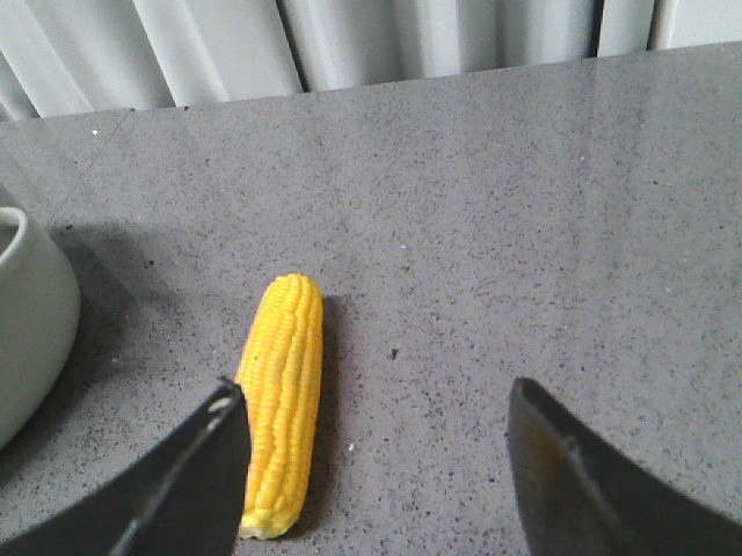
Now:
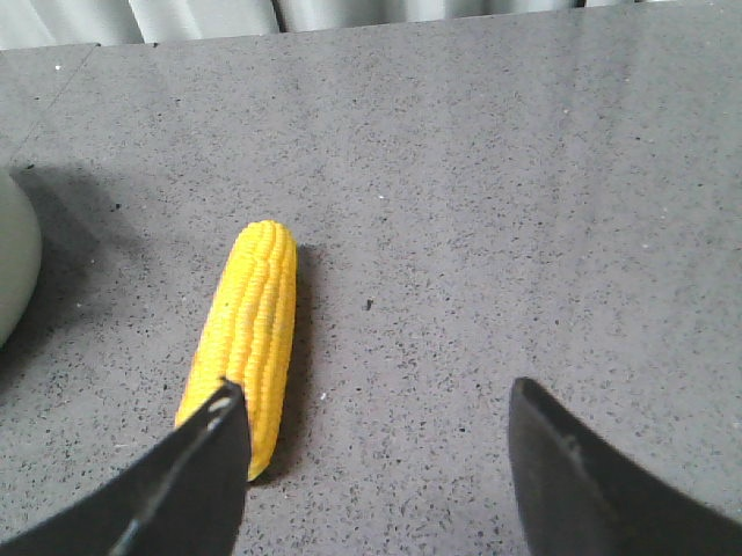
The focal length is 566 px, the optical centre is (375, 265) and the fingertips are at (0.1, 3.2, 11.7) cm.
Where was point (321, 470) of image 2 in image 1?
[351, 523]
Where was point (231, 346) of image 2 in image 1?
[261, 399]
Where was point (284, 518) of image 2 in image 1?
out of view
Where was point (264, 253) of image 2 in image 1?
[291, 306]
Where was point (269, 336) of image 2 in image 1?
[297, 388]
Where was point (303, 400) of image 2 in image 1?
[331, 451]
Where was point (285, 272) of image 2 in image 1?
[312, 324]
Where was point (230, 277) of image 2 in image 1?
[258, 330]
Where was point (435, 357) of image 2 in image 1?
[461, 406]
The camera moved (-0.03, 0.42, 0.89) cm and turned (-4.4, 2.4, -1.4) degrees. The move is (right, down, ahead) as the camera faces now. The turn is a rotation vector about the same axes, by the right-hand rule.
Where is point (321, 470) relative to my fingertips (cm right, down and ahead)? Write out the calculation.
Same point in image 1: (351, 523)
Lens distortion: small
Without the rotation = (351, 523) rotated by (4.4, -2.4, 1.4) degrees = (323, 472)
Shift in x = 323 − 321 = 2 px, too small to triangulate
Estimated depth ≈ 29.1 cm
Right of the camera = (x − centre x) × depth / focal length = (321 − 375) × 29.1 / 566 = -2.8 cm
Down from the camera = (y − centre y) × depth / focal length = (470 − 265) × 29.1 / 566 = 10.5 cm
From the fingertips = (right, down, depth) − fingertips = (-2.8, 10.5, 29.1) − (0.1, 3.2, 11.7) = (-2.9, 7.3, 17.4) cm
Between the fingers? no
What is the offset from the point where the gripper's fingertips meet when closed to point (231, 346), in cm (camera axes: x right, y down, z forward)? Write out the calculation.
Same point in image 1: (261, 399)
Lens distortion: small
Without the rotation = (261, 399) rotated by (4.4, -2.4, 1.4) degrees = (235, 352)
Shift in y = 352 − 346 = 6 px, too small to triangulate
Estimated depth ≈ 28.7 cm
Right of the camera = (x − centre x) × depth / focal length = (231 − 375) × 28.7 / 566 = -7.3 cm
Down from the camera = (y − centre y) × depth / focal length = (346 − 265) × 28.7 / 566 = 4.1 cm
From the fingertips = (right, down, depth) − fingertips = (-7.3, 4.1, 28.7) − (0.1, 3.2, 11.7) = (-7.4, 0.9, 17.0) cm
Between the fingers? no
